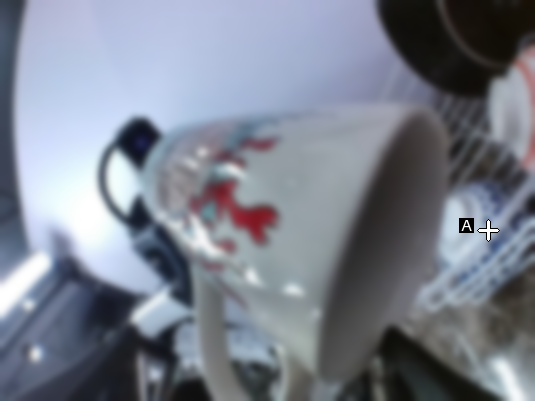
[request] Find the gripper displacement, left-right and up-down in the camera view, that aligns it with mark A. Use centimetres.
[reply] Right by 14.1 cm / up by 1.1 cm
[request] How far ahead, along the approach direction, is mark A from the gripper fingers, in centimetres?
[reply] 5.5 cm
